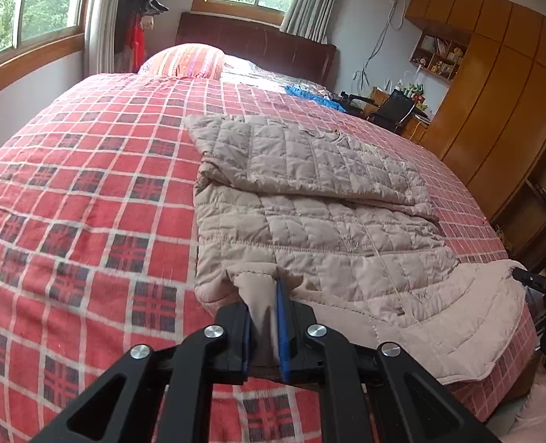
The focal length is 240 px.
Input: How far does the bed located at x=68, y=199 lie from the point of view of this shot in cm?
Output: 22.7 cm
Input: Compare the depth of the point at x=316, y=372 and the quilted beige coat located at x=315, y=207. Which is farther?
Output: the quilted beige coat located at x=315, y=207
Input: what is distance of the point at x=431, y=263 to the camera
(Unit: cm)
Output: 33.1 cm
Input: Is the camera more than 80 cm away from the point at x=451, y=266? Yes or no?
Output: no
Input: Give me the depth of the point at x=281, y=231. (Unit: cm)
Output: 27.6 cm
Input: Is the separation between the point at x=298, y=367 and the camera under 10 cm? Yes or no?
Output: yes
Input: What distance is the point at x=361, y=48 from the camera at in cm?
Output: 239.9 cm
